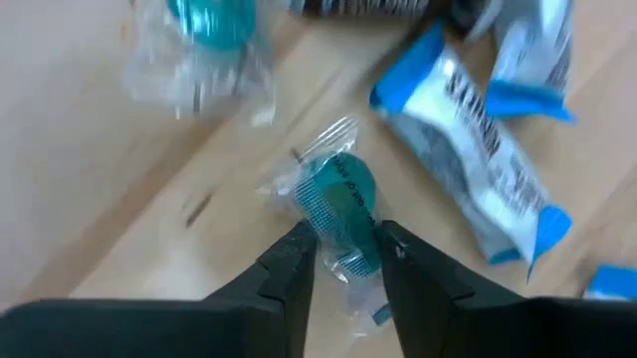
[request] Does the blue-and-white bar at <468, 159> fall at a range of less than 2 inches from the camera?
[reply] No
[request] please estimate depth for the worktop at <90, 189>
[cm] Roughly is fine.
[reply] Its depth is about 9 centimeters.
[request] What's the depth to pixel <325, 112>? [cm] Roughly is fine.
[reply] It's about 10 centimeters away.
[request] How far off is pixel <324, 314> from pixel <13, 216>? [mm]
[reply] Straight line: 97 millimeters.
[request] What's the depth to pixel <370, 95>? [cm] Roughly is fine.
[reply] Somewhere near 10 centimeters.
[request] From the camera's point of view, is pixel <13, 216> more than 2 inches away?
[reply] Yes
